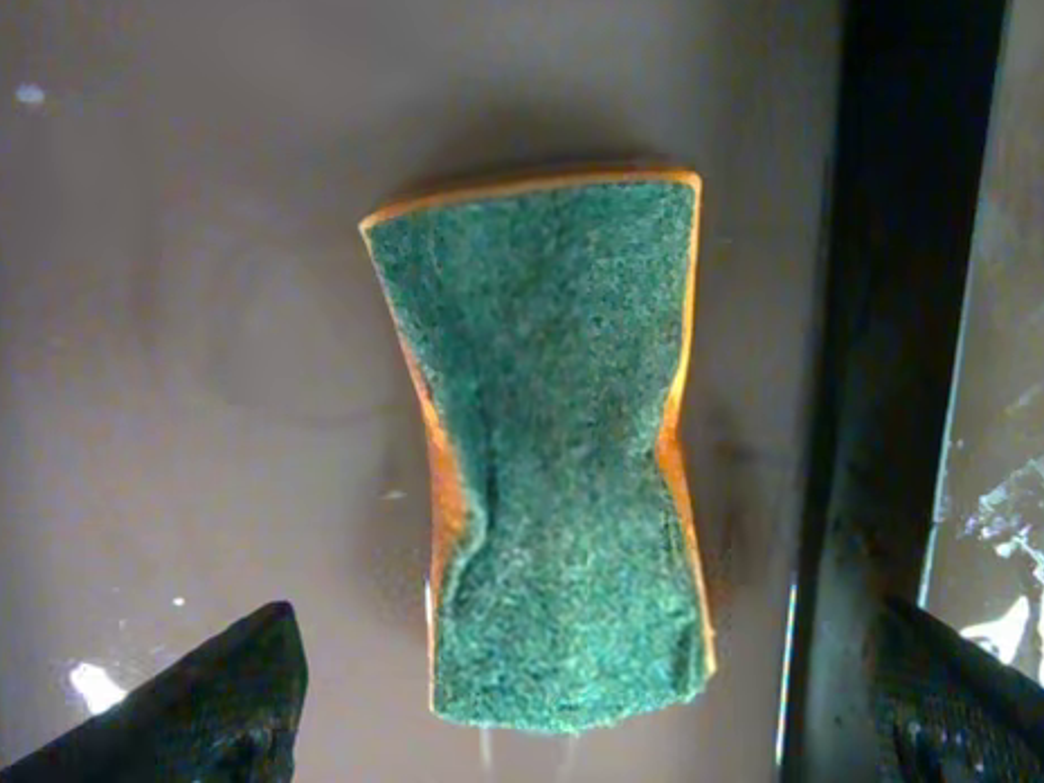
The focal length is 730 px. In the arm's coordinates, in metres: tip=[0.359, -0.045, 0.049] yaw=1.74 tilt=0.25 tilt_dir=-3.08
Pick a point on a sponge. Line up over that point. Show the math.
Sponge: pixel (552, 502)
Where the gripper would land: (580, 546)
Offset right in the image ≈ -0.005 m
Offset up in the image ≈ 0.008 m
Image right, in the arm's axes = (cos(yaw), sin(yaw)) = (cos(1.74), sin(1.74)) = (-0.168, 0.986)
Image up, in the arm's axes = (-sin(yaw), cos(yaw)) = (-0.986, -0.168)
Move = offset right · image right + offset up · image up = -0.005 · (-0.168, 0.986) + 0.008 · (-0.986, -0.168) = (-0.007, -0.006) m
Goal = tip + move = (0.359, -0.045) + (-0.007, -0.006) = (0.352, -0.051) m
Length of the move = √((-0.007)² + (-0.006)²) = 0.009 m
Lined up to begin with (within 0.02 m)? 0.009 < 0.02, so yes
